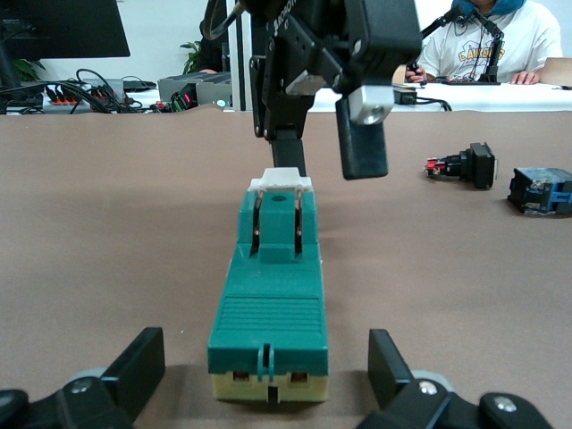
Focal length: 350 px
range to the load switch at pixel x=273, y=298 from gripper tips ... 3.5cm
